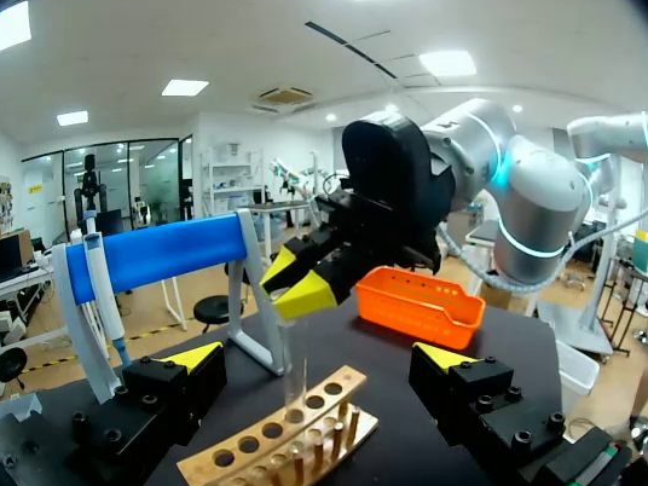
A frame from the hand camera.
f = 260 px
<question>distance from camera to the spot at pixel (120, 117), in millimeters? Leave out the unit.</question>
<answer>3216</answer>
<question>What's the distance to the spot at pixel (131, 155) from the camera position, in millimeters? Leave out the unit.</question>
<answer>4123</answer>
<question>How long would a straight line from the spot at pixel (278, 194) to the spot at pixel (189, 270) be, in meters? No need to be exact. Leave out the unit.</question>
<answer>5.44</answer>
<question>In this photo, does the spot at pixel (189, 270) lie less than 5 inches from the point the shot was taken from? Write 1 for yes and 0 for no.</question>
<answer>0</answer>
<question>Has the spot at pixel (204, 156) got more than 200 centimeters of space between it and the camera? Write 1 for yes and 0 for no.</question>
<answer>1</answer>
